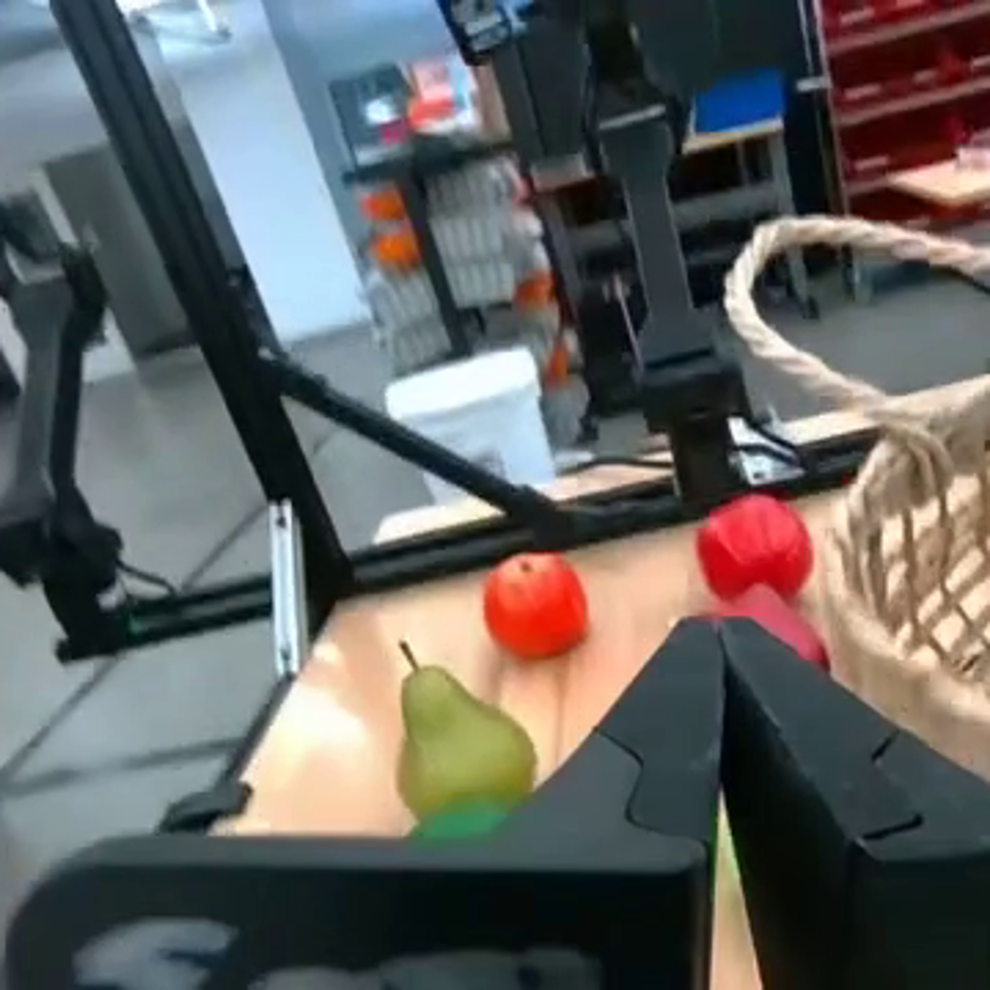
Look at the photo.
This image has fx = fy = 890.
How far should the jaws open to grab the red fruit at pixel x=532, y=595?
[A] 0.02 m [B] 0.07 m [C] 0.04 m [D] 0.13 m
[B] 0.07 m
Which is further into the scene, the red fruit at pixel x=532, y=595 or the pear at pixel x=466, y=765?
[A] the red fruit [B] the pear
[A] the red fruit
